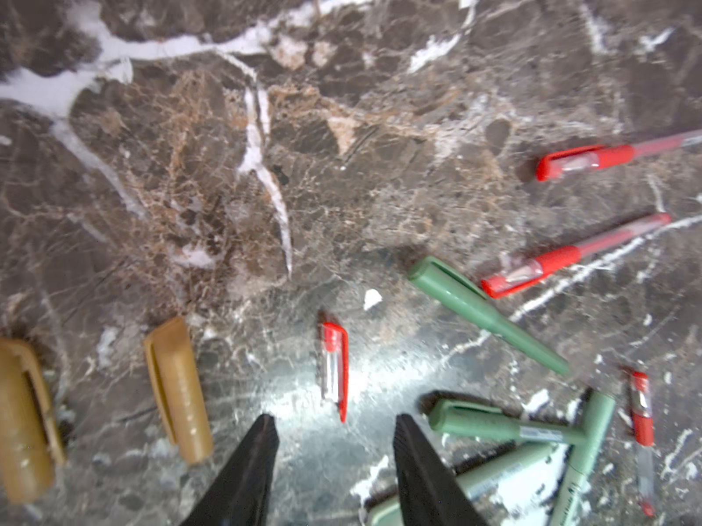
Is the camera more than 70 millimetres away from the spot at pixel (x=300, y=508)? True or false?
true
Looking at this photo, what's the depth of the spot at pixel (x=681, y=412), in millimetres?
The range from the camera to the spot at pixel (x=681, y=412) is 282 millimetres.
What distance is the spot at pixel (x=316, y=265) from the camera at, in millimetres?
Along the camera's viewing axis, the spot at pixel (x=316, y=265) is 136 millimetres out.
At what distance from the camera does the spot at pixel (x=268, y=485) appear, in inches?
The spot at pixel (x=268, y=485) has a depth from the camera of 3.3 inches.
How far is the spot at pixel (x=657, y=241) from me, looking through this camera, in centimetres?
The spot at pixel (x=657, y=241) lies at roughly 22.3 centimetres from the camera.
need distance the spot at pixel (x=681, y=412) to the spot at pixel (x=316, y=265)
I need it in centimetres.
The spot at pixel (x=316, y=265) lies at a distance from the spot at pixel (x=681, y=412) of about 36.3 centimetres.
